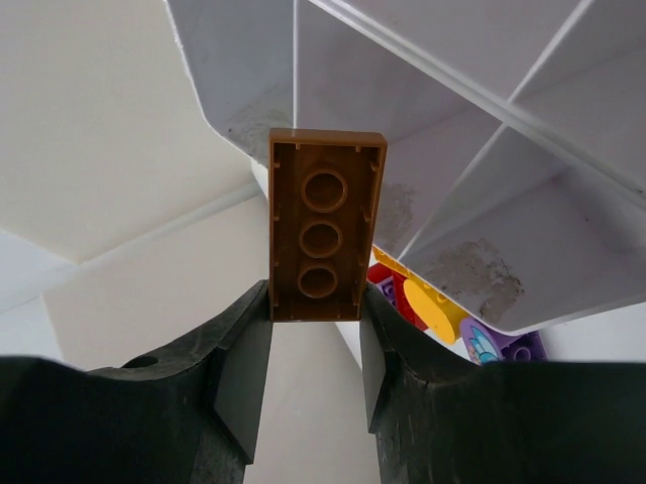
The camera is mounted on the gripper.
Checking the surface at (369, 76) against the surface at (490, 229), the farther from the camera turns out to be the surface at (490, 229).
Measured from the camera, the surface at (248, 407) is 4.1 inches away.
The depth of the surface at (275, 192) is 4.6 inches.
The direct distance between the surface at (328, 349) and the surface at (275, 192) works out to 32.2 inches.
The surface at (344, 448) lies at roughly 32.4 inches from the camera.
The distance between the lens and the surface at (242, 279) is 36.8 inches.
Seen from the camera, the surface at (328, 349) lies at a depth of 35.1 inches.
